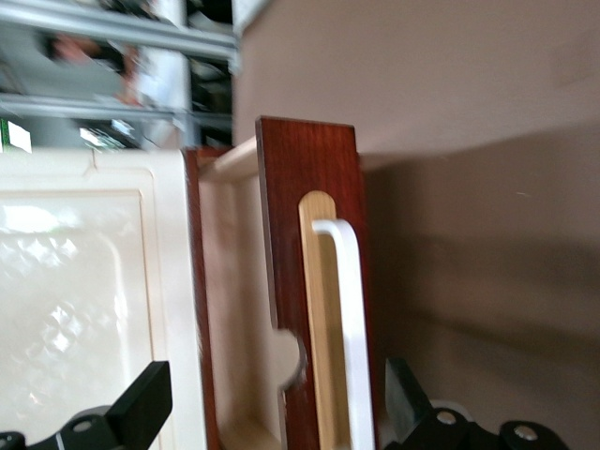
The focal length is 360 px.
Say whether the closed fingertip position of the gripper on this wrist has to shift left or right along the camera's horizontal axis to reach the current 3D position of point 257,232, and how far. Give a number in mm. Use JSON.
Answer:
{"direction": "left", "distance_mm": 34}

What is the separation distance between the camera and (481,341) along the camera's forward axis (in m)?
0.308

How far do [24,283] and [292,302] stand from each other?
0.727ft

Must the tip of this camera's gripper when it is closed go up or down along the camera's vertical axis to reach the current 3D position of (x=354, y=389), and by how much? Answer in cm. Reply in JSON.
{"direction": "down", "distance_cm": 4.1}

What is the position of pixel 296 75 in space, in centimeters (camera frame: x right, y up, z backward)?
(-0.9, 23.7, -55.6)

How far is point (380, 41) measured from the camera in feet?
1.277

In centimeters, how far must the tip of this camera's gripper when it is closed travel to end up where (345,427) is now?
11.8

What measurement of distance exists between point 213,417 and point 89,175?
0.836 feet

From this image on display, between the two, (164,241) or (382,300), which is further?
(382,300)

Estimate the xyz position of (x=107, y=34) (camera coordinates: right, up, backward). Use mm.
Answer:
(-355, 356, -656)

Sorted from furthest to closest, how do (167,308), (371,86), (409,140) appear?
1. (371,86)
2. (409,140)
3. (167,308)

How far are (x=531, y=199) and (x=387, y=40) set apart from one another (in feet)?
0.737

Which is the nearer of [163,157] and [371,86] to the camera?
[163,157]

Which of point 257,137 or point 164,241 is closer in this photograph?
point 257,137

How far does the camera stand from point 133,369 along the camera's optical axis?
12.81 inches

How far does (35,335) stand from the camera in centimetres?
29.3

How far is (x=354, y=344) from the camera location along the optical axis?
21.3 centimetres

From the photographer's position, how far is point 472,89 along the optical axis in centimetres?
29.7

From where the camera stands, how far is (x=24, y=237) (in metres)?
0.287

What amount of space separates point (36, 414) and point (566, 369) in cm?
40.6

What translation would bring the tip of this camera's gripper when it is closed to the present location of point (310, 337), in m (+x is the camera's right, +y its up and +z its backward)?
(0.017, -0.019, -0.077)

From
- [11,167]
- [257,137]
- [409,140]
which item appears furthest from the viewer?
[409,140]

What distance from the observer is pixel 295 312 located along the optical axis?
238 mm

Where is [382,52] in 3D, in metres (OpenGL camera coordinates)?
(0.085, 0.189, -0.386)

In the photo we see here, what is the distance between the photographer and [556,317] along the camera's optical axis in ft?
0.832

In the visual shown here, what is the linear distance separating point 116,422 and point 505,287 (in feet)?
0.914

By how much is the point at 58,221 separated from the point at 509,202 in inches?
14.20
